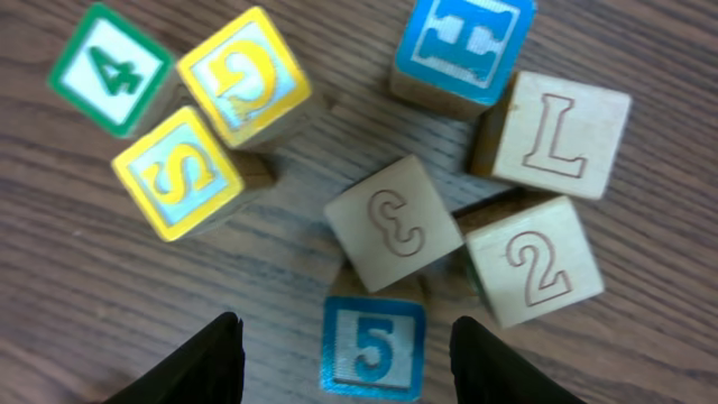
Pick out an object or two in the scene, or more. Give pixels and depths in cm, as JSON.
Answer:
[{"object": "wooden table", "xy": [68, 314], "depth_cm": 14.5}]

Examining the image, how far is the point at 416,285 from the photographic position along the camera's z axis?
12.4cm

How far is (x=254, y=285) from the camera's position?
13.8 cm

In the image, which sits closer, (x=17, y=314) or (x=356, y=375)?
(x=356, y=375)

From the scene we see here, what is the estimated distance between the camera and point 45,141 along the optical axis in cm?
14.0

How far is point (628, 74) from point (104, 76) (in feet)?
0.547

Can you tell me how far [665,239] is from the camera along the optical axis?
4.94 inches

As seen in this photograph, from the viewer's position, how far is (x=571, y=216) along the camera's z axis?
9.8 centimetres

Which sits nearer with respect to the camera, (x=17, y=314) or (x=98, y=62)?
(x=98, y=62)

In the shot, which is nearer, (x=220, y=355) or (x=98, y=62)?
(x=220, y=355)

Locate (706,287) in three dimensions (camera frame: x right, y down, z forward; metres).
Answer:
(0.122, 0.030, 0.126)

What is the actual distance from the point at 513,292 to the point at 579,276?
0.060ft

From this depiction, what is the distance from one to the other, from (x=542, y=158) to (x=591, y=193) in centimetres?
1.6

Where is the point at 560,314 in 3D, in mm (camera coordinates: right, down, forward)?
(74, 41, 130)

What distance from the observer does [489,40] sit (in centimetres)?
9.7

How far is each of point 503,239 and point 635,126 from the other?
0.071 m

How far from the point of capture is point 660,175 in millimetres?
124

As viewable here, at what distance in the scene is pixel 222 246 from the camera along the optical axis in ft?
0.453
